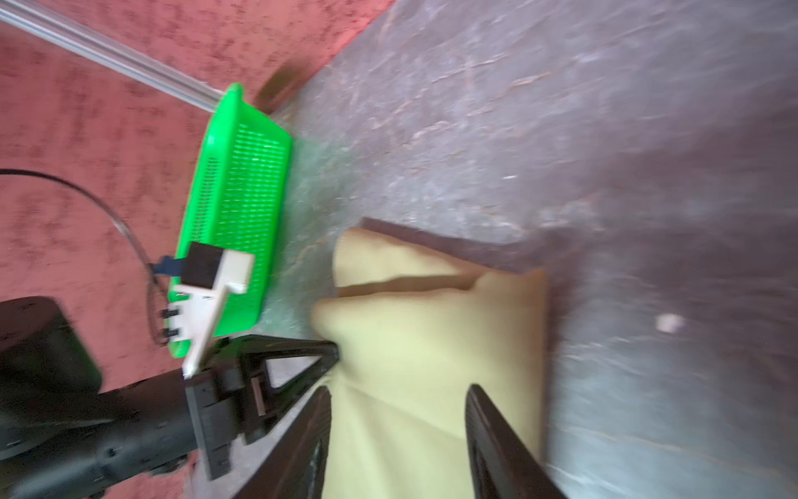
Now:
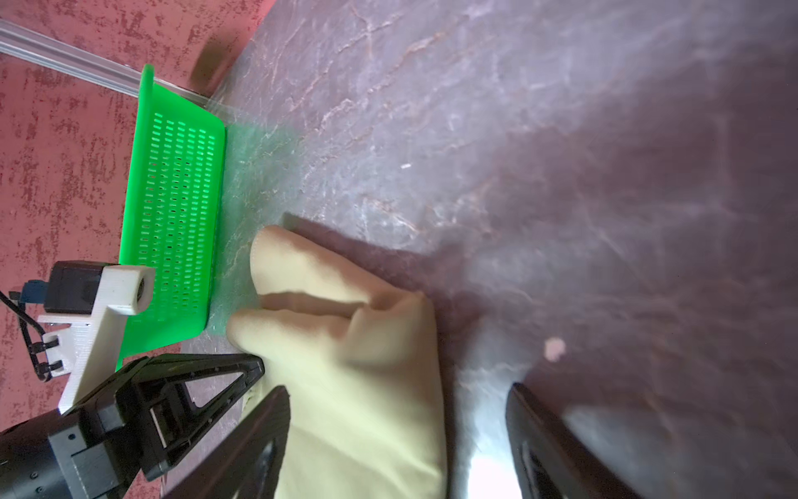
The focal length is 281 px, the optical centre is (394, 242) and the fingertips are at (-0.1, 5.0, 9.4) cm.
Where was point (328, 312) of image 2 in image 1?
[443, 286]
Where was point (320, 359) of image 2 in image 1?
[429, 332]
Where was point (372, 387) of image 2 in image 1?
[488, 356]
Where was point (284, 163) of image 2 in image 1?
[365, 173]
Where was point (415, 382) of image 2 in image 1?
[528, 353]
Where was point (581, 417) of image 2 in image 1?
[698, 375]
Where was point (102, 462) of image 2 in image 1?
[224, 414]
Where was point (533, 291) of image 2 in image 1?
[646, 277]
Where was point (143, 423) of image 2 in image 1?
[248, 390]
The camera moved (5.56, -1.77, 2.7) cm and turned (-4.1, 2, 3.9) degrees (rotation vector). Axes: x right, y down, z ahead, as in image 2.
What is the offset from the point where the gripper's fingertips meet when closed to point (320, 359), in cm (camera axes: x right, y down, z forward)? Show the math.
Match in image 1: (429, 332)
Lens distortion: small
Without the rotation = (429, 332) rotated by (4.1, -2, -3.9) degrees = (424, 308)
Parallax in x = 424 - 320 = 104 px
Pixels from centre = 424 - 394 = 30 px
Depth = (focal length × move right - pixels from centre × move ahead) / parallax = (281 × 5.56 - 30 × 2.7) / 104 = (1562.36 - 81) / 104 = 1481.36 / 104 = 14.2 cm
Right of the camera ≈ -3.7 cm
Down from the camera ≈ 5.5 cm
Offset = (right, down, depth) - fingertips = (-3.7, 5.5, 14.2) - (-0.1, 5.0, 9.4) = (-3.6, 0.5, 4.8) cm
Between the fingers? no
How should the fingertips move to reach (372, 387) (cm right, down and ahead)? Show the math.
Match in image 1: (488, 356)
Lens distortion: small
Without the rotation = (488, 356) rotated by (4.1, -2, -3.9) degrees = (482, 326)
Parallax in x = 482 - 372 = 110 px
Pixels from centre = 482 - 394 = 88 px
Depth = (focal length × move right - pixels from centre × move ahead) / parallax = (281 × 5.56 - 88 × 2.7) / 110 = (1562.36 - 237.6) / 110 = 1324.76 / 110 = 12.0 cm
Right of the camera ≈ -0.9 cm
Down from the camera ≈ 5.8 cm
Offset = (right, down, depth) - fingertips = (-0.9, 5.8, 12.0) - (-0.1, 5.0, 9.4) = (-0.8, 0.8, 2.6) cm
Between the fingers? no
